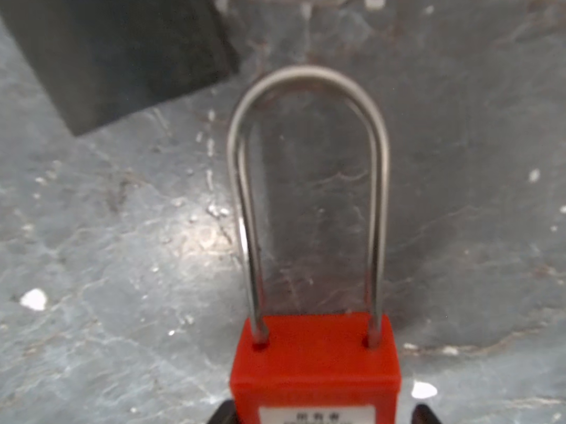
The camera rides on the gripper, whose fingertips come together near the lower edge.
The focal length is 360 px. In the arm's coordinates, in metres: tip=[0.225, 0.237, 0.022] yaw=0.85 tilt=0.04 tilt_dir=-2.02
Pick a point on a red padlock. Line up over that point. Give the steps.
Red padlock: at (315, 393)
Spot straight below the gripper: (321, 418)
Error right in the image ≈ -0.002 m
Error up in the image ≈ 0.019 m
Image right, in the arm's axes = (cos(yaw), sin(yaw)) = (cos(0.85), sin(0.85)) = (0.660, 0.751)
Image up, in the arm's axes = (-sin(yaw), cos(yaw)) = (-0.751, 0.660)
Move = error right × image right + error up × image up = -0.002 × (0.660, 0.751) + 0.019 × (-0.751, 0.660) = (-0.016, 0.011) m
Target = tip + move = (0.225, 0.237) + (-0.016, 0.011) = (0.209, 0.248) m
Length of the move = √((-0.016)² + 0.011²) = 0.019 m
Lined up before moving (within 0.02 m)? 0.019 < 0.02, so yes
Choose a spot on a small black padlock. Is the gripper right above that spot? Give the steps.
Small black padlock: at (99, 11)
Spot straight below the gripper: (321, 418)
Error right in the image ≈ -0.035 m
Error up in the image ≈ 0.089 m
Image right, in the arm's axes = (cos(yaw), sin(yaw)) = (cos(0.85), sin(0.85)) = (0.660, 0.751)
Image up, in the arm's axes = (-sin(yaw), cos(yaw)) = (-0.751, 0.660)
Move = error right × image right + error up × image up = -0.035 × (0.660, 0.751) + 0.089 × (-0.751, 0.660) = (-0.090, 0.032) m
Target = tip + move = (0.225, 0.237) + (-0.090, 0.032) = (0.135, 0.269) m
Length of the move = √((-0.090)² + 0.032²) = 0.096 m
Lined up (within 0.02 m)? 0.096 ≥ 0.02, so no
